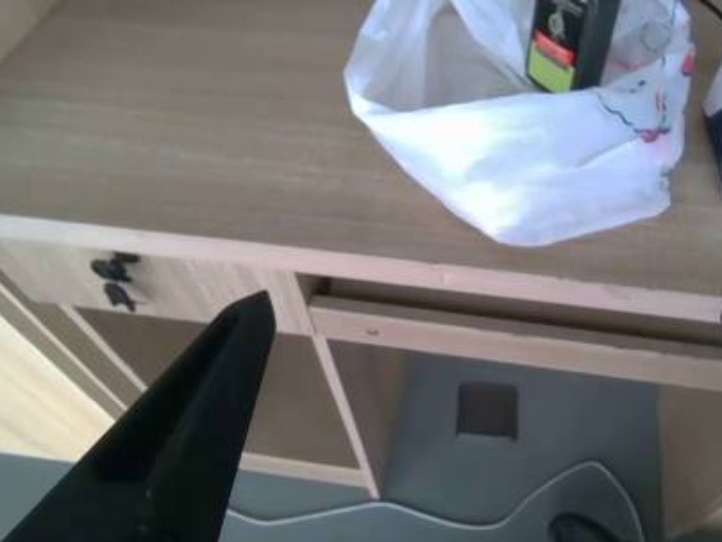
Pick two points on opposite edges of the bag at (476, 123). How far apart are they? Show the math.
Real size ≈ 23.3 cm
Endpoints: (361, 123), (683, 123)
Size in pixels = 683 − 361 = 322 px
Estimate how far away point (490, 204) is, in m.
0.390
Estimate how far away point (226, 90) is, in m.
0.519
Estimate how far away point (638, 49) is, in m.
0.519
